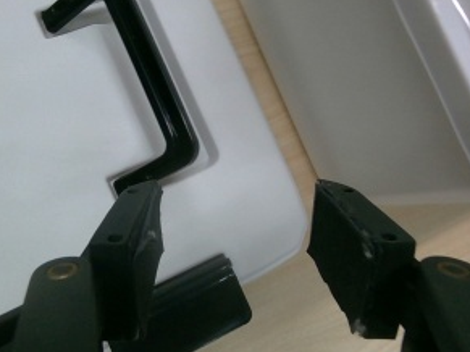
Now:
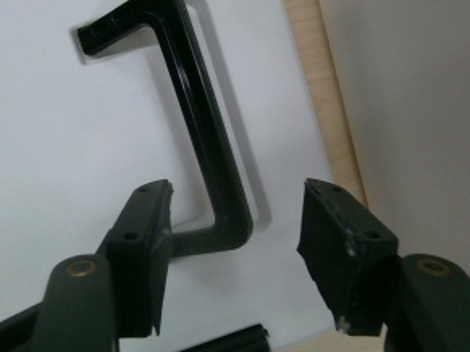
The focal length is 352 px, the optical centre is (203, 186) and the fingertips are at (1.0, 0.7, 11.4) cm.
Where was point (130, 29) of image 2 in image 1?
[85, 2]
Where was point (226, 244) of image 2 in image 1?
[178, 165]
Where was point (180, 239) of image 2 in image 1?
[138, 171]
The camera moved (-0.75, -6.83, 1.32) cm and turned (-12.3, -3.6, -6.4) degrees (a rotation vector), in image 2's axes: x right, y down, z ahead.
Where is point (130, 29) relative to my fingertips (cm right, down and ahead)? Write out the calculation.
In image 1: (85, 2)
Lens distortion: small
With the camera's turn undone = (85, 2) rotated by (12.3, 3.6, 6.4) degrees = (121, -117)
Shift in y = -117 - 29 = -146 px
Pixels from centre = -117 - 186 = -303 px
Depth = (focal length × move down - pixels from centre × move ahead) / shift = (352 × (-6.83) - (-303) × 1.32) / (-146) = (-2404.16 - (-399.96)) / (-146) = -2004.2 / (-146) = 13.7 cm
Right of the camera = (x - centre x) × depth / focal length = (130 - 203) × 13.7 / 352 = -2.8 cm
Down from the camera = (y - centre y) × depth / focal length = (29 - 186) × 13.7 / 352 = -6.1 cm
Offset = (right, down, depth) - fingertips = (-2.8, -6.1, 13.7) - (1.0, 0.7, 11.4) = (-3.8, -6.8, 2.3) cm
Between the fingers? no
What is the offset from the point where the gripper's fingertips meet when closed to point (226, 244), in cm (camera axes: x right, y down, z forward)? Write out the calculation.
In image 1: (178, 165)
Lens distortion: small
With the camera's turn undone = (178, 165) rotated by (12.3, 3.6, 6.4) degrees = (207, 86)
Shift in y = 86 - 244 = -158 px
Pixels from centre = 86 - 186 = -100 px
Depth = (focal length × move down - pixels from centre × move ahead) / shift = (352 × (-6.83) - (-100) × 1.32) / (-158) = (-2404.16 - (-132)) / (-158) = -2272.16 / (-158) = 14.4 cm
Right of the camera = (x - centre x) × depth / focal length = (226 - 203) × 14.4 / 352 = 0.9 cm
Down from the camera = (y - centre y) × depth / focal length = (244 - 186) × 14.4 / 352 = 2.4 cm
Offset = (right, down, depth) - fingertips = (0.9, 2.4, 14.4) - (1.0, 0.7, 11.4) = (-0.1, 1.7, 3.0) cm
Between the fingers? no
